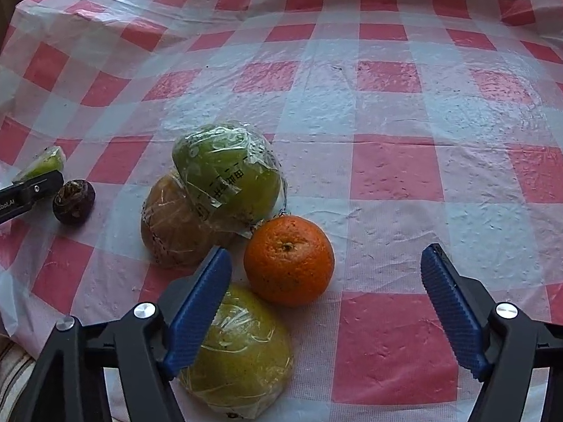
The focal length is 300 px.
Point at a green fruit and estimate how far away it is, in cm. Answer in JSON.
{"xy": [227, 167], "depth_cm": 12.8}
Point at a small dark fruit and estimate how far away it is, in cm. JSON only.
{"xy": [72, 204], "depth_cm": 16.4}
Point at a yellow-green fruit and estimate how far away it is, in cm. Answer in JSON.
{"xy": [241, 368], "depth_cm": 9.6}
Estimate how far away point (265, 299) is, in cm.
12.6
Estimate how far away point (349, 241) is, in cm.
15.7
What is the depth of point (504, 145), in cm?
19.5
